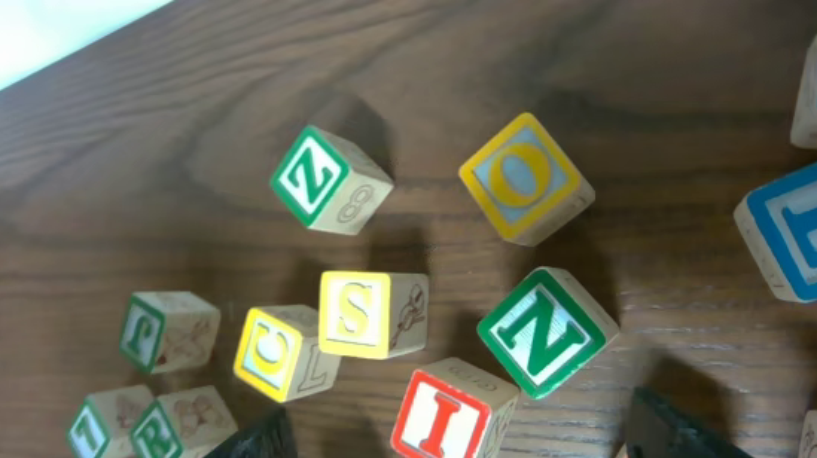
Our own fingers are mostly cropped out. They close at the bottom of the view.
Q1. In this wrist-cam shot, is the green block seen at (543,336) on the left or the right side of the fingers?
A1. right

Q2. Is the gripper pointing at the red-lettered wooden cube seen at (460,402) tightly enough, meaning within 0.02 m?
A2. No

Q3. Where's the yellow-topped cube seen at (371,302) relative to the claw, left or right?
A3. left

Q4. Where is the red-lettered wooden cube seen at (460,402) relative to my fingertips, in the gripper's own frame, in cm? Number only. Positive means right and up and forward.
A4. (0.4, -3.2, 5.0)

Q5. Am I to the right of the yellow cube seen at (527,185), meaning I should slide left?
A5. No

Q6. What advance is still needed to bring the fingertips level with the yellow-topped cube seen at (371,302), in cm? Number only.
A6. 7.7

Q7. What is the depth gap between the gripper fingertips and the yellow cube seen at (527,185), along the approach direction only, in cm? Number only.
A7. 7.2

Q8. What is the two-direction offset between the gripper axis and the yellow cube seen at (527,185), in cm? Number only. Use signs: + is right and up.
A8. (2.4, 3.2)

